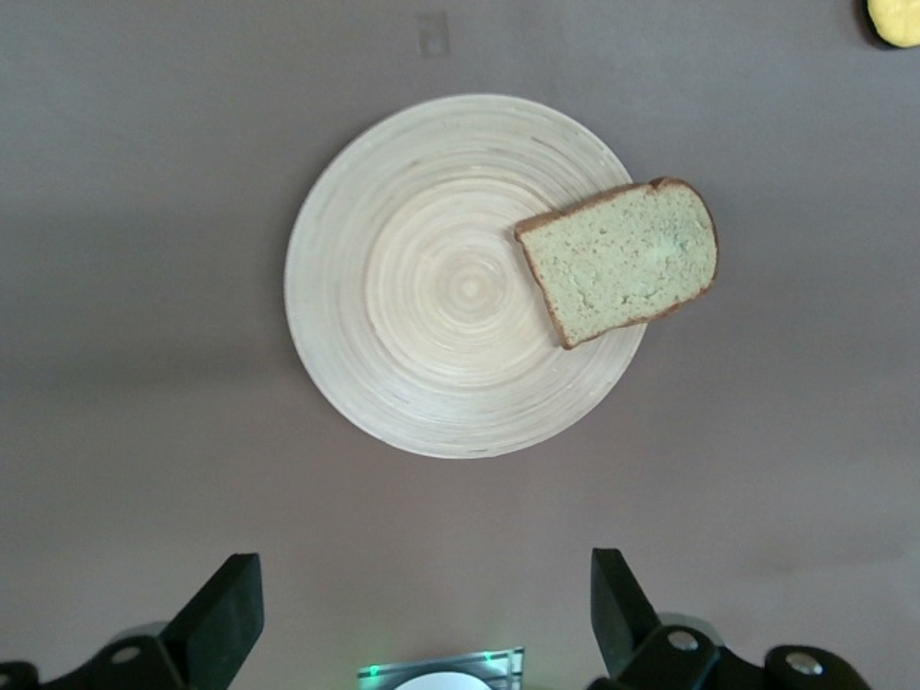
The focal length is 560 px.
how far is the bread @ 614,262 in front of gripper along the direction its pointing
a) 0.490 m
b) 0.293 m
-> b)
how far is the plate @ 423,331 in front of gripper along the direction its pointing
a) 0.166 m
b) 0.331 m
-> b)
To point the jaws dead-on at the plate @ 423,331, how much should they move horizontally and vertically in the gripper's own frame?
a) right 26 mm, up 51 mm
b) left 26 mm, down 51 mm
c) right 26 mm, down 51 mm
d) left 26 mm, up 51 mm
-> d)
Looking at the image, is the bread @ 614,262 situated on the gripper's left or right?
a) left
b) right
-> b)
